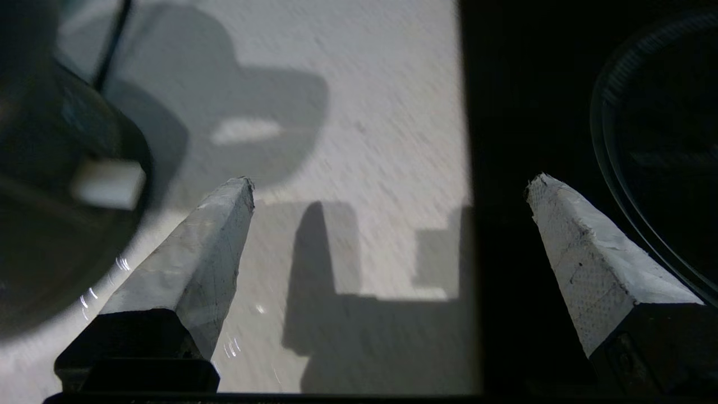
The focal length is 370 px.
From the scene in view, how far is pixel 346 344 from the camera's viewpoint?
156 millimetres

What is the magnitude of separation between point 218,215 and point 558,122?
0.168 m

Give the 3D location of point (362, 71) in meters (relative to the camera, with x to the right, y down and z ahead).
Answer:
(0.002, -0.078, 0.212)

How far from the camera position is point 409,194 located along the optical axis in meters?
0.179

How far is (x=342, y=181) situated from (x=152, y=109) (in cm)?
12.7

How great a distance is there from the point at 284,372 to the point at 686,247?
7.06 inches

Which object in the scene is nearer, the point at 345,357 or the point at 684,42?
the point at 345,357

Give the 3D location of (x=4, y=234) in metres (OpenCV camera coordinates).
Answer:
(-0.125, 0.010, 0.127)

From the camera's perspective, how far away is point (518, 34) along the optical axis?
20.6 centimetres

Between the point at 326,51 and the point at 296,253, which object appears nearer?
the point at 296,253

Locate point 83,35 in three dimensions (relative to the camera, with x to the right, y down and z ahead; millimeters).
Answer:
(-186, -115, 243)

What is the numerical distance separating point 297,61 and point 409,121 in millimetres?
80

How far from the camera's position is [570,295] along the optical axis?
9.5cm

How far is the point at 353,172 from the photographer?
186 millimetres

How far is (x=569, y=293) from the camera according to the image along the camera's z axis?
0.313 feet

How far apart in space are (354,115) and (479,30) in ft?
0.295

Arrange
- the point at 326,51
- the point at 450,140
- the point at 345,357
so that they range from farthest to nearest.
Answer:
the point at 326,51 → the point at 450,140 → the point at 345,357

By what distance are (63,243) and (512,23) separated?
0.249 m

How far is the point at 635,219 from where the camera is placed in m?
0.161

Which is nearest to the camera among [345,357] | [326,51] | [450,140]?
[345,357]

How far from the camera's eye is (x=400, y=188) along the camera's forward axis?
18.1cm

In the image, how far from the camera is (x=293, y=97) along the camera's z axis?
20.9 centimetres
